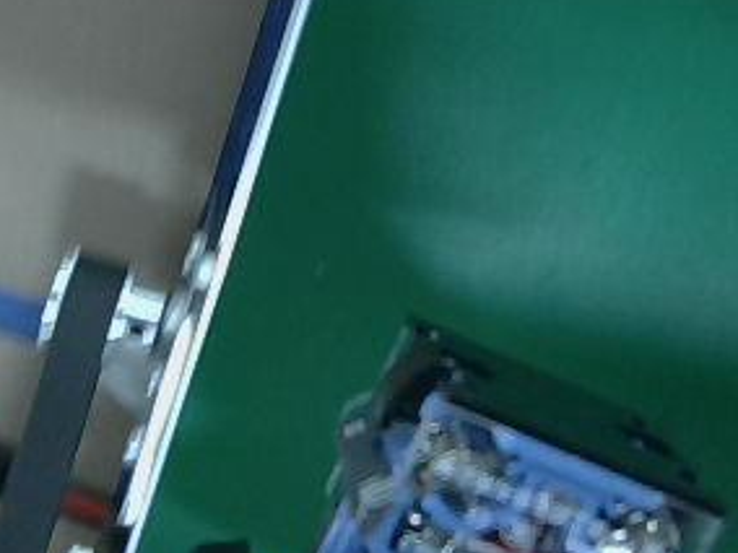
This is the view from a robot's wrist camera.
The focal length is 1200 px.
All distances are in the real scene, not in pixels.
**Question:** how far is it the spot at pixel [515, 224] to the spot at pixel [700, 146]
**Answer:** About 0.033 m.

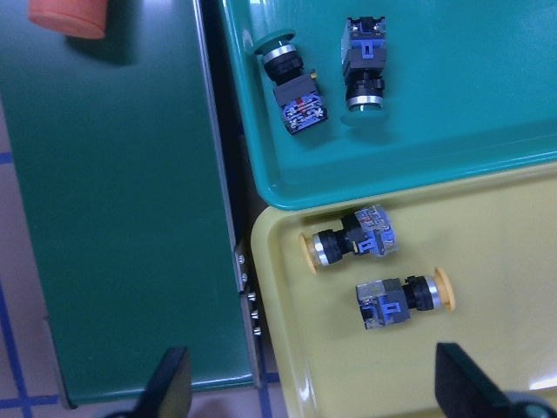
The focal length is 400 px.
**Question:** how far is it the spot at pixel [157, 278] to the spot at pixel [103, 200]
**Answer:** About 0.071 m.

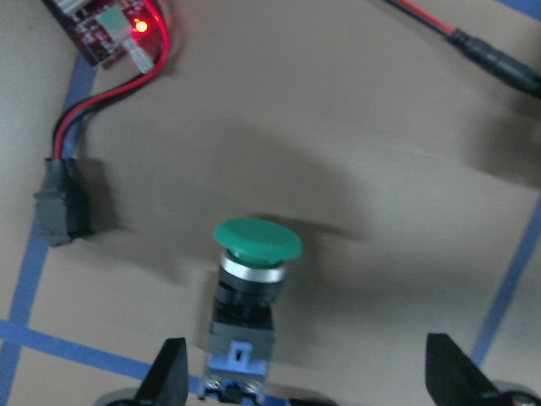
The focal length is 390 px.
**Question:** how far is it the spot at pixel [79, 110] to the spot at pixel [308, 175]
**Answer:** About 0.111 m.

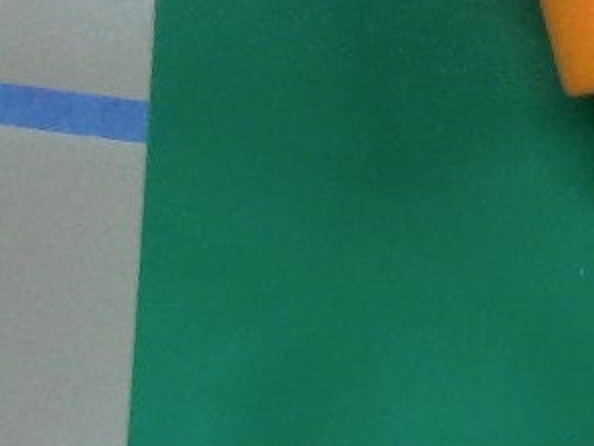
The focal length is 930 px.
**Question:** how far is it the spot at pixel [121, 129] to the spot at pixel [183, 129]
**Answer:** About 0.078 m.

